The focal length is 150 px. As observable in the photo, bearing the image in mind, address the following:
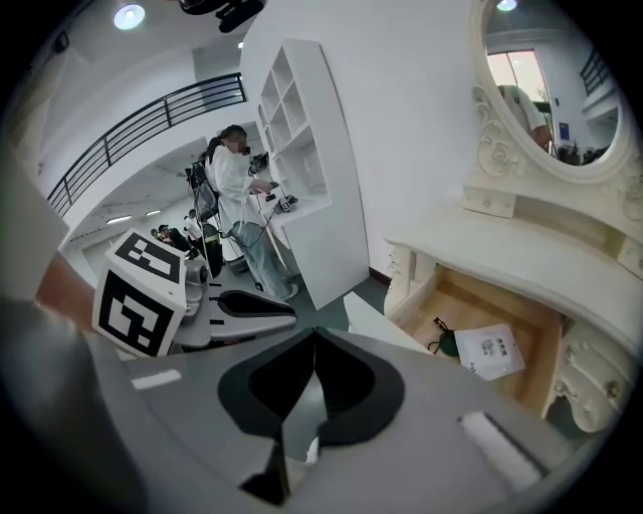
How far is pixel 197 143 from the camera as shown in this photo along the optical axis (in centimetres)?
194.8

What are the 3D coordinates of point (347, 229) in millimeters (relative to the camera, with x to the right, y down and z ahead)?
(189, -185, 1040)

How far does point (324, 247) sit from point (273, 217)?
0.415 metres

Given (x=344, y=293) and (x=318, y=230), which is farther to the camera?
(x=344, y=293)

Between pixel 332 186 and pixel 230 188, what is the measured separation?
636 millimetres

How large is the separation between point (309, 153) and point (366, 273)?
1.216m

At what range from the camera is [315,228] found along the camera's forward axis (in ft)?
3.028

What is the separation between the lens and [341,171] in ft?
2.856

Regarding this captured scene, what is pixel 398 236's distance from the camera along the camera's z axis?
0.365 metres

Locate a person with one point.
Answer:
(236,172)

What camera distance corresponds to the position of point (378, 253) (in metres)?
1.125

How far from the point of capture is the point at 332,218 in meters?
0.953

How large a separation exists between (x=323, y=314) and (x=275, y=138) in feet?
5.309

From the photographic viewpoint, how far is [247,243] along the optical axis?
992 mm

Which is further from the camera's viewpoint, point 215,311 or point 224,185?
point 224,185

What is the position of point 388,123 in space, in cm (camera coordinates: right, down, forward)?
(33.3, -64.6, 56.5)

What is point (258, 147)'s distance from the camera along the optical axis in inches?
135.08

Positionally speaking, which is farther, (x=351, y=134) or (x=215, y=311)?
(x=351, y=134)
